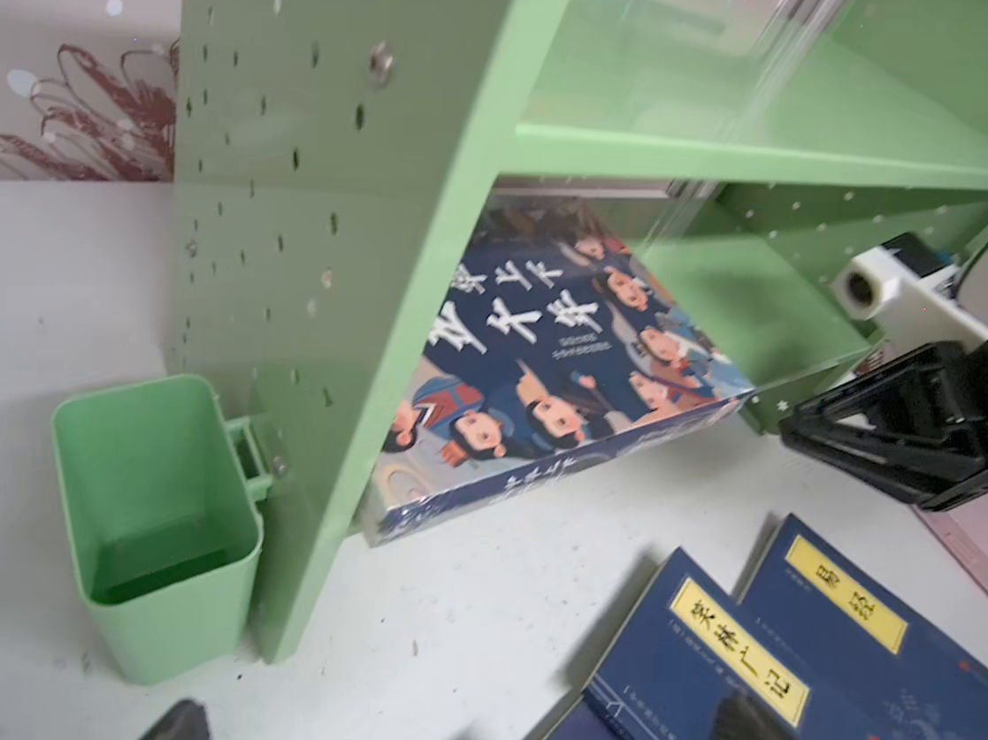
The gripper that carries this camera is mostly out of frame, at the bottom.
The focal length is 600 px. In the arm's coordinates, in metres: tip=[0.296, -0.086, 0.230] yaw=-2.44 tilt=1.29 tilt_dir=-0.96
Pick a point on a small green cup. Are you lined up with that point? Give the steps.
Small green cup: at (162, 471)
Where the gripper would land if lowered vertically: below the image
Error right in the image: about -0.091 m
Error up in the image: about 0.149 m
Image right, in the arm's axes = (cos(yaw), sin(yaw)) = (cos(-2.44), sin(-2.44)) = (-0.764, -0.645)
Image up, in the arm's axes = (-sin(yaw), cos(yaw)) = (0.645, -0.764)
Move = error right * image right + error up * image up = -0.091 * (-0.764, -0.645) + 0.149 * (0.645, -0.764) = (0.166, -0.055) m
Target = tip + move = (0.296, -0.086) + (0.166, -0.055) = (0.462, -0.141) m
Length of the move = sqrt(0.166^2 + (-0.055)^2) = 0.175 m
Lined up (within 0.02 m)? 0.175 >= 0.02, so no
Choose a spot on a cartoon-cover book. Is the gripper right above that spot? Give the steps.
Cartoon-cover book: at (569, 368)
Where the gripper would land if lowered vertically: below the image
Error right in the image: about 0.082 m
Error up in the image: about 0.178 m
Image right, in the arm's axes = (cos(yaw), sin(yaw)) = (cos(-2.44), sin(-2.44)) = (-0.764, -0.645)
Image up, in the arm's axes = (-sin(yaw), cos(yaw)) = (0.645, -0.764)
Move = error right * image right + error up * image up = 0.082 * (-0.764, -0.645) + 0.178 * (0.645, -0.764) = (0.052, -0.189) m
Target = tip + move = (0.296, -0.086) + (0.052, -0.189) = (0.348, -0.275) m
Length of the move = sqrt(0.052^2 + (-0.189)^2) = 0.196 m
Lined up (within 0.02 m)? 0.196 >= 0.02, so no
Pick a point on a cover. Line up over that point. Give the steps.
Cover: at (686, 655)
Where the gripper would land if lowered vertically: below the image
Error right in the image: about 0.220 m
Error up in the image: about 0.122 m
Image right, in the arm's axes = (cos(yaw), sin(yaw)) = (cos(-2.44), sin(-2.44)) = (-0.764, -0.645)
Image up, in the arm's axes = (-sin(yaw), cos(yaw)) = (0.645, -0.764)
Move = error right * image right + error up * image up = 0.220 * (-0.764, -0.645) + 0.122 * (0.645, -0.764) = (-0.089, -0.235) m
Target = tip + move = (0.296, -0.086) + (-0.089, -0.235) = (0.207, -0.321) m
Length of the move = sqrt((-0.089)^2 + (-0.235)^2) = 0.251 m
Lined up to begin with (within 0.02 m)? 0.251 >= 0.02, so no
